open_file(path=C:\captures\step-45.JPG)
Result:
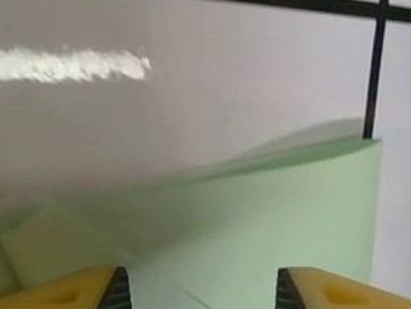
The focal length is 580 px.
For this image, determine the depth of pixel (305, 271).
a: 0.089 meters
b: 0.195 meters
a: 0.089 meters
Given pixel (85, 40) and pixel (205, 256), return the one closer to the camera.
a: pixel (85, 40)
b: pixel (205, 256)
a: pixel (85, 40)
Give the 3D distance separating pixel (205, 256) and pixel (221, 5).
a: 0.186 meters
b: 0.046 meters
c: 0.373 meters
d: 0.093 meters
b: 0.046 meters
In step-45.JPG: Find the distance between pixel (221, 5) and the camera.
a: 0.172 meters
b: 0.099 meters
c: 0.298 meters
b: 0.099 meters
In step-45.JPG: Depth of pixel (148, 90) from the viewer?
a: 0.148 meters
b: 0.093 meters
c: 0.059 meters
b: 0.093 meters
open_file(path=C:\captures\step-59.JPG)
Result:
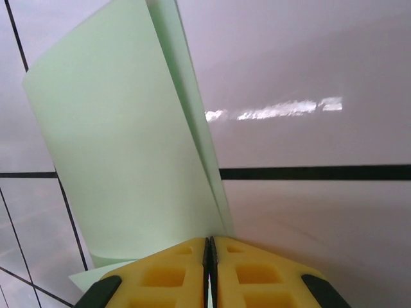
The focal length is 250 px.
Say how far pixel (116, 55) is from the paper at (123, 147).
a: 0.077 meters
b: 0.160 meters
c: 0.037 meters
c: 0.037 meters
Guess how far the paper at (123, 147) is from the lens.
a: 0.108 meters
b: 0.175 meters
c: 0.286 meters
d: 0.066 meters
a: 0.108 meters
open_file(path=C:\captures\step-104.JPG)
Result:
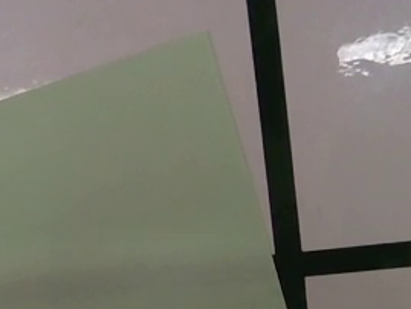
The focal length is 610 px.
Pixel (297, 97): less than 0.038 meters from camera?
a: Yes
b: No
b: No
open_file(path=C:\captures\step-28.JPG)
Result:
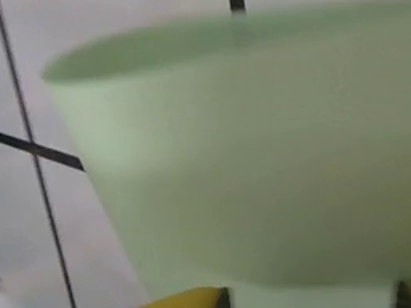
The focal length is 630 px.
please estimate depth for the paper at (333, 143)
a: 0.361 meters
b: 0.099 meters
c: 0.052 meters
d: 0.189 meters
b: 0.099 meters
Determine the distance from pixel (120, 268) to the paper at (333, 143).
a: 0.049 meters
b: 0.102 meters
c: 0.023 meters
b: 0.102 meters
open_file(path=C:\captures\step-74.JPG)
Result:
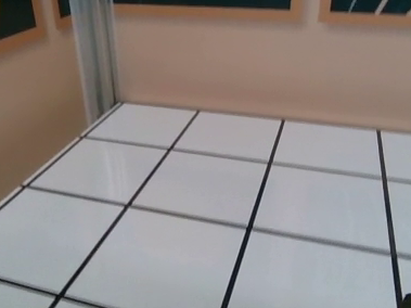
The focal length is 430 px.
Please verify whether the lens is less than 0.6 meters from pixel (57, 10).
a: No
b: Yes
b: Yes
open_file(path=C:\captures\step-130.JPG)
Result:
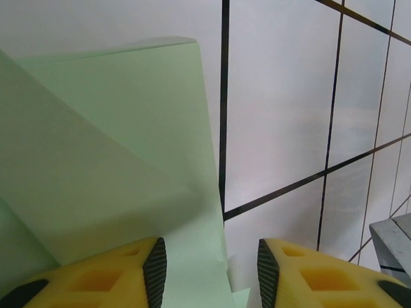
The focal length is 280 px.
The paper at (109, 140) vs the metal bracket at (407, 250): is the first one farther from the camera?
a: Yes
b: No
b: No
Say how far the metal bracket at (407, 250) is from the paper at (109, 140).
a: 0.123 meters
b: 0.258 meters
a: 0.123 meters
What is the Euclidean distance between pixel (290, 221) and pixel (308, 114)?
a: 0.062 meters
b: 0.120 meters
a: 0.062 meters
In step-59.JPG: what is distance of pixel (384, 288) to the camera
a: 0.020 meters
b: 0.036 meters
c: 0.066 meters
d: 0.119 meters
c: 0.066 meters
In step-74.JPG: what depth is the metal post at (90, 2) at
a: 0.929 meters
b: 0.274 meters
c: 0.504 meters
c: 0.504 meters
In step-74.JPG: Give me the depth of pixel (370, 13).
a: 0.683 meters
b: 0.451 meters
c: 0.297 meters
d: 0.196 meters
b: 0.451 meters
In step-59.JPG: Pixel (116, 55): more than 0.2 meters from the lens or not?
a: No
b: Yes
a: No
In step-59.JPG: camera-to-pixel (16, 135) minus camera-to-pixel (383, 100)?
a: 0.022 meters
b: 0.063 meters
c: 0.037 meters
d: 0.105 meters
d: 0.105 meters
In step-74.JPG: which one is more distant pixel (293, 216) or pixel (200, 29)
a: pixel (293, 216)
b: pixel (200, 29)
b: pixel (200, 29)
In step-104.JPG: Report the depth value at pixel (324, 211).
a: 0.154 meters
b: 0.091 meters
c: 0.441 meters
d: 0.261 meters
b: 0.091 meters
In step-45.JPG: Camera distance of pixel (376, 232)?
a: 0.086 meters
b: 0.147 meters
b: 0.147 meters
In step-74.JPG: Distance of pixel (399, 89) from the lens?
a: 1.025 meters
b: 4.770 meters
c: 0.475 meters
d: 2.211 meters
c: 0.475 meters
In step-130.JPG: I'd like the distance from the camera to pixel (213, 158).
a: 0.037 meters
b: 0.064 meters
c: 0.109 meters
c: 0.109 meters
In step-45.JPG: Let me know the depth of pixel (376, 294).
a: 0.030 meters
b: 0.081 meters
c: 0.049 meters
b: 0.081 meters
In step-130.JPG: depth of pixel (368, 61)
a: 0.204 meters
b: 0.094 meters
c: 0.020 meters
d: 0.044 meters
a: 0.204 meters
